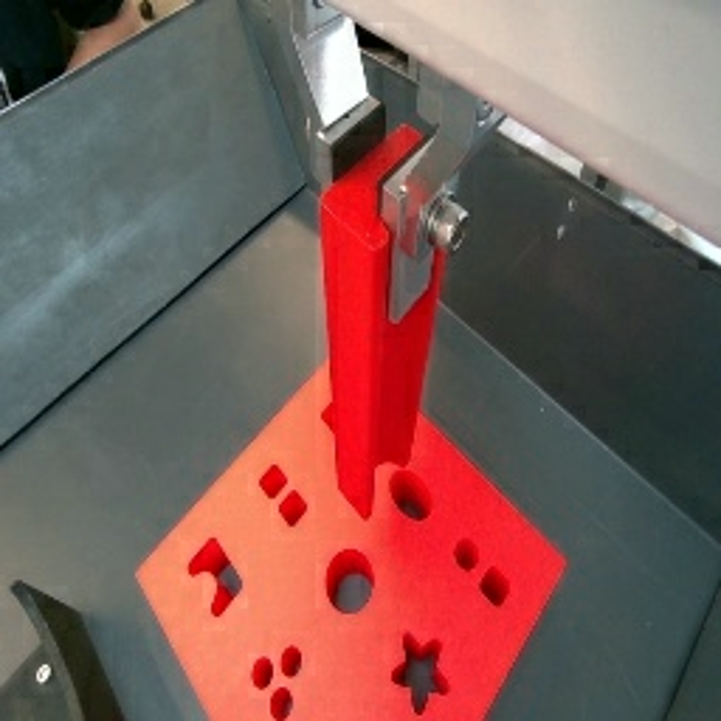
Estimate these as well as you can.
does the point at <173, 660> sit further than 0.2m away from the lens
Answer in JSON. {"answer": true}
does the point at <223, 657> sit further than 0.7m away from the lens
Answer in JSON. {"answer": false}
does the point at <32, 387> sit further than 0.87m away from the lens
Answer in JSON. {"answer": false}
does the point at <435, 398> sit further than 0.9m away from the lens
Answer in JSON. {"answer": false}
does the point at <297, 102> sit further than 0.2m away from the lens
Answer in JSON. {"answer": true}
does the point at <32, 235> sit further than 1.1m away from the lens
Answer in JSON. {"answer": false}
